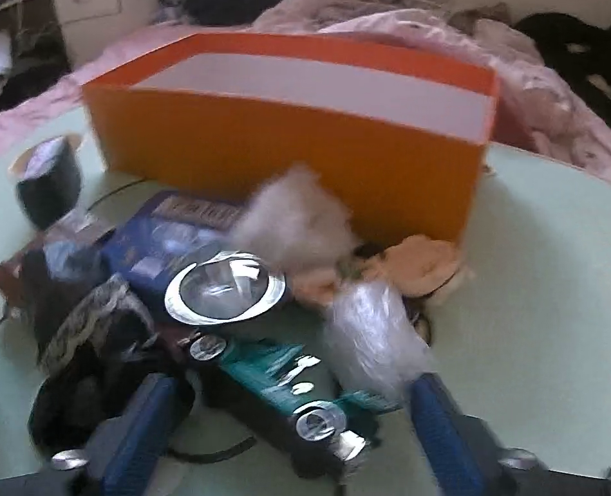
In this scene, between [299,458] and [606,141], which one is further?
[606,141]

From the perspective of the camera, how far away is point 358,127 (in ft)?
0.501

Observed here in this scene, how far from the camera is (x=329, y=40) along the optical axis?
25.8 centimetres

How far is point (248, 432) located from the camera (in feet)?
0.401

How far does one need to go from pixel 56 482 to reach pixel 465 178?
0.161 metres

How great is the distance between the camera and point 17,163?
0.287 meters

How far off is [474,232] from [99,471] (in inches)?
7.82

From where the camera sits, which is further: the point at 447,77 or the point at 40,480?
the point at 447,77

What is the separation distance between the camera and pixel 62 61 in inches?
52.65

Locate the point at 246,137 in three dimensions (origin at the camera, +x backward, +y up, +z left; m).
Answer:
(-0.184, 0.053, 0.028)

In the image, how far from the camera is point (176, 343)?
0.118m

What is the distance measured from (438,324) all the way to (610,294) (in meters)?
0.110

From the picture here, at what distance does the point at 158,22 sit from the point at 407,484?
157.3cm

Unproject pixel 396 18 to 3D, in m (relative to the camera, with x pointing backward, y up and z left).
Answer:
(-0.571, 0.383, -0.152)

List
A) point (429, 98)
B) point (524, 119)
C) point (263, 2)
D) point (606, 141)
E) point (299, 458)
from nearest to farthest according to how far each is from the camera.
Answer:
point (299, 458)
point (429, 98)
point (524, 119)
point (606, 141)
point (263, 2)

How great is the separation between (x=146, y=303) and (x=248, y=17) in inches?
50.88

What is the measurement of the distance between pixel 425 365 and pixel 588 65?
124.0cm

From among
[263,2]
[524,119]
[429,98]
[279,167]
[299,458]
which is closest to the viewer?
[299,458]

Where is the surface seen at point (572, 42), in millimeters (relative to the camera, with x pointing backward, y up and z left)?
(-895, 649, -820)

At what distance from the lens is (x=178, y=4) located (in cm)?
121.2

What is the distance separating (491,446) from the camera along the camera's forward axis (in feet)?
0.237

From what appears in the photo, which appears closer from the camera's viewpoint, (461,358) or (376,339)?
(376,339)

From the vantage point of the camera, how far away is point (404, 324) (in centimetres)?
12.2
